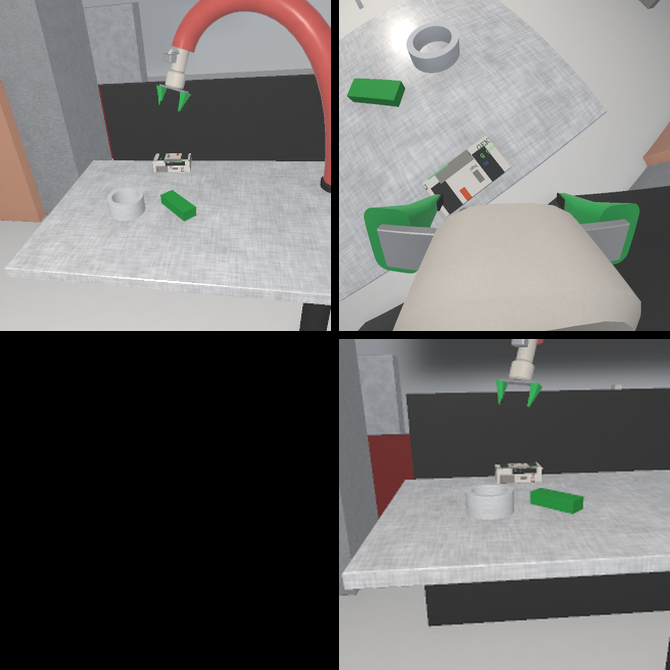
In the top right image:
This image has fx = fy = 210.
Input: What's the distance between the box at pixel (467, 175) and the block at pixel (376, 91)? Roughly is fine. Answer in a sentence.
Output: A straight line from the box at pixel (467, 175) to the block at pixel (376, 91) would be 23 cm long.
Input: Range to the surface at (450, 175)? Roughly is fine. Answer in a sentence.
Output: The estimated depth of the surface at (450, 175) from the camera is 30 cm.
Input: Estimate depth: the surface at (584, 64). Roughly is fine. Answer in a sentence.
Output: In this image, the depth of the surface at (584, 64) is roughly 122 cm.
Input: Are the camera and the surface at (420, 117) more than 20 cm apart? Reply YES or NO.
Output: YES
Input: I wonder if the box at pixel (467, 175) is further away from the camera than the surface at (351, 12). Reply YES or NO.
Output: NO
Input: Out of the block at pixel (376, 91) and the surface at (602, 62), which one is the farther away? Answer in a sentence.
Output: In this photo, of the block at pixel (376, 91) and the surface at (602, 62), the more distant one is the surface at (602, 62).
